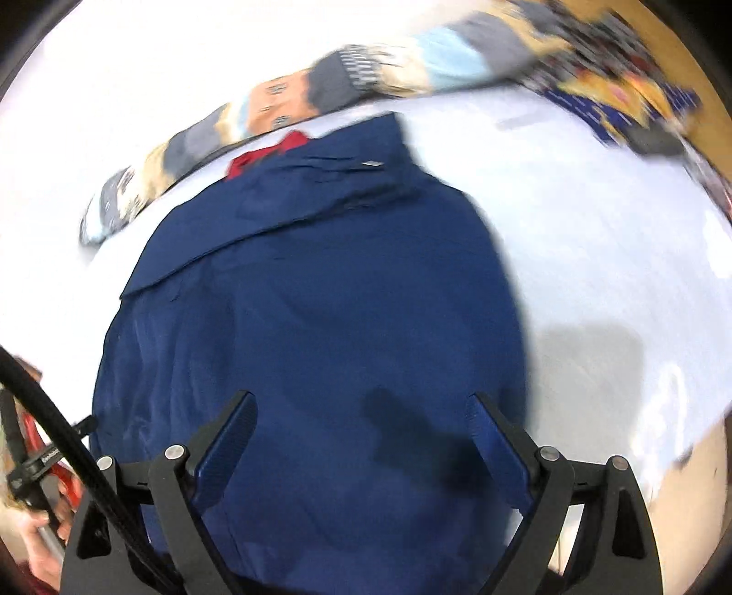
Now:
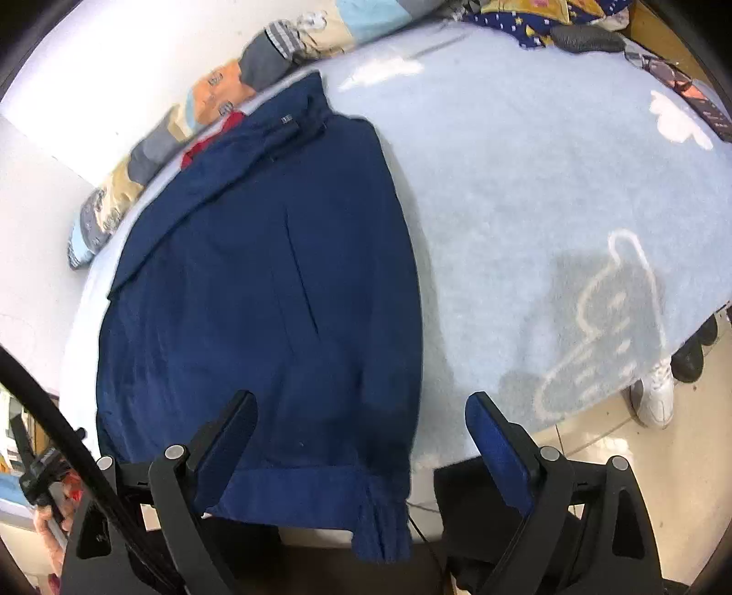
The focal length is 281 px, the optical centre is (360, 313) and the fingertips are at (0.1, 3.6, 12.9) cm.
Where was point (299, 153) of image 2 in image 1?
[392, 210]
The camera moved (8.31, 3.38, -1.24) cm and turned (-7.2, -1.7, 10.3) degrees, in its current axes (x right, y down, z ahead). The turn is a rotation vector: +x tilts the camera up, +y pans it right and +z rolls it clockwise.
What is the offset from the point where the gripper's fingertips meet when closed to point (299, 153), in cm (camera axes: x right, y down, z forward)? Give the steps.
In image 1: (392, 210)
Lens distortion: too large to triangulate
Estimated depth ≈ 26.1 cm
Right of the camera ≈ -6.5 cm
Down from the camera ≈ -17.2 cm
From the fingertips = (right, down, depth) - fingertips = (-6.5, -17.2, 26.1) - (0.1, 3.6, 12.9) = (-6.6, -20.8, 13.2) cm
Between the fingers? no
